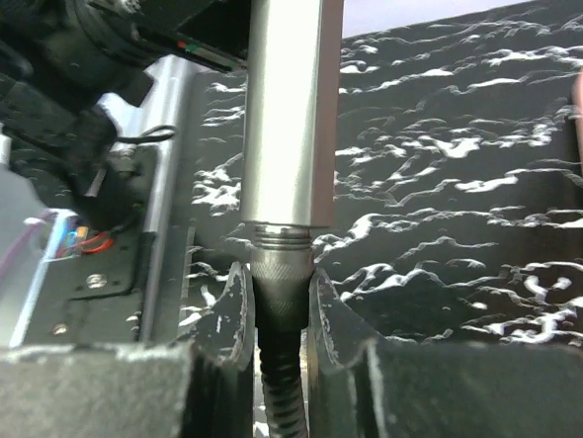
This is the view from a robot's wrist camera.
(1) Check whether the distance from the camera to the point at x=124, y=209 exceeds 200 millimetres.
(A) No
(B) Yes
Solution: (B)
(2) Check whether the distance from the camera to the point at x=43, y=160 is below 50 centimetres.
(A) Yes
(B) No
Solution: (A)
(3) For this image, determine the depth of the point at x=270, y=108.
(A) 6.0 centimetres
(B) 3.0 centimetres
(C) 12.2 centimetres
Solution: (C)
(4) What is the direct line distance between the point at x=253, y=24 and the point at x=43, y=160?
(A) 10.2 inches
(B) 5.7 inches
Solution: (A)
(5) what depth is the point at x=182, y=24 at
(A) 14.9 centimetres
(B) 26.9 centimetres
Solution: (A)
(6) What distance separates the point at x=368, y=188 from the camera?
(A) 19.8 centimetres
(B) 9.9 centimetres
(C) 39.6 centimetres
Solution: (C)
